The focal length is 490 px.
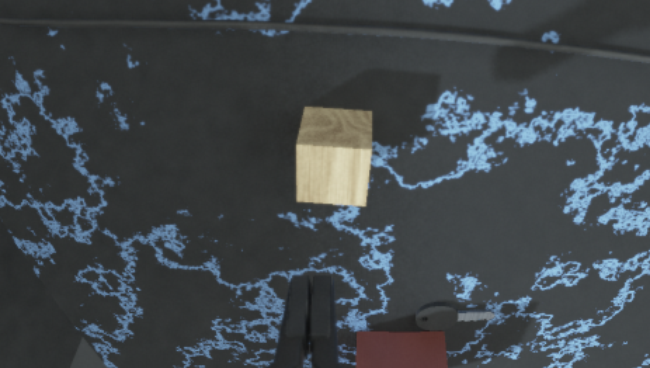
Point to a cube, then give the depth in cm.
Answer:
(333, 156), 16.0 cm

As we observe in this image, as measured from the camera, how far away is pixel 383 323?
259 millimetres

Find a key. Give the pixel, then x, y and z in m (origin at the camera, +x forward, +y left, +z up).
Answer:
(447, 315), at (0.246, -0.064, -0.070)

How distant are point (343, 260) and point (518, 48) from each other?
125 mm

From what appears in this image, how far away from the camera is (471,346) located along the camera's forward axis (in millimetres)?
269

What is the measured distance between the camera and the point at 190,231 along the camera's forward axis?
0.224 metres

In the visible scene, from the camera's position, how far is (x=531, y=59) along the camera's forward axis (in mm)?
156

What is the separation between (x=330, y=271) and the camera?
0.234m

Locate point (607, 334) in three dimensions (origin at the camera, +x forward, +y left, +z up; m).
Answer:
(0.259, -0.175, -0.095)

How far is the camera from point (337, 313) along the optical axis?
0.255 metres

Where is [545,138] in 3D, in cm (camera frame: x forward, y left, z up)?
(17.6, -8.6, 1.8)

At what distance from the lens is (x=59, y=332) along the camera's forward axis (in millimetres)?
691

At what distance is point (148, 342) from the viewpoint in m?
0.295
